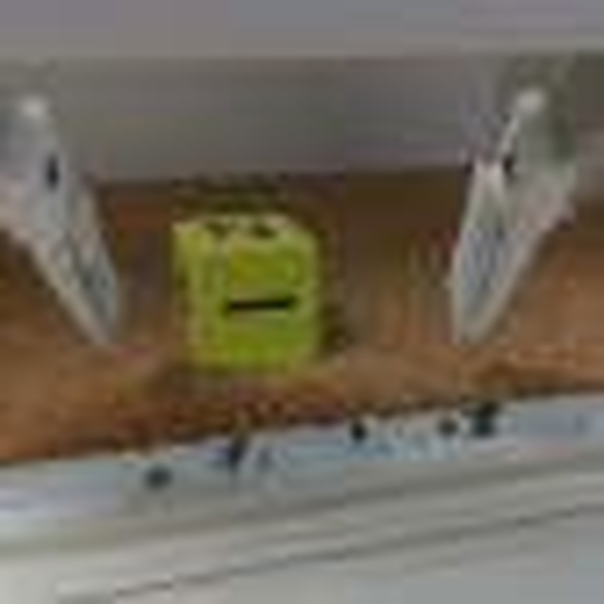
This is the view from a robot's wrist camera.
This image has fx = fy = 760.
The point at (x=564, y=334) is how far from the camera (cm)? Answer: 23.2 cm
Range to the point at (x=334, y=212) (cm)? Answer: 37.8 cm
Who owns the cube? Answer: The photo can't tell us that.
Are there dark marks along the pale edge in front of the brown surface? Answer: Yes, there are several.
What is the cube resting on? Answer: The cube is resting on a brown, speckled, cork-like surface.
